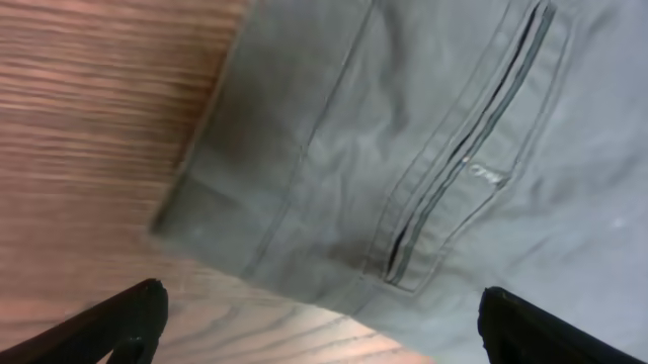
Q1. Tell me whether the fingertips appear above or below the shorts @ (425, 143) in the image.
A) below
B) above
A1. A

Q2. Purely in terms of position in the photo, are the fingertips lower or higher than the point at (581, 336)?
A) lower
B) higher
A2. B

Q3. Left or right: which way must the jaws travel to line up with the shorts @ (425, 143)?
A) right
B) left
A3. A

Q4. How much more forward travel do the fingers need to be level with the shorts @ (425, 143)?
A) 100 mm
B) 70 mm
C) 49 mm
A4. B

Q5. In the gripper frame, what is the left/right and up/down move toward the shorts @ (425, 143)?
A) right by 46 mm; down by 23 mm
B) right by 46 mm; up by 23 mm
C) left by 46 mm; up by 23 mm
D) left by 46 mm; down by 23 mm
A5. B

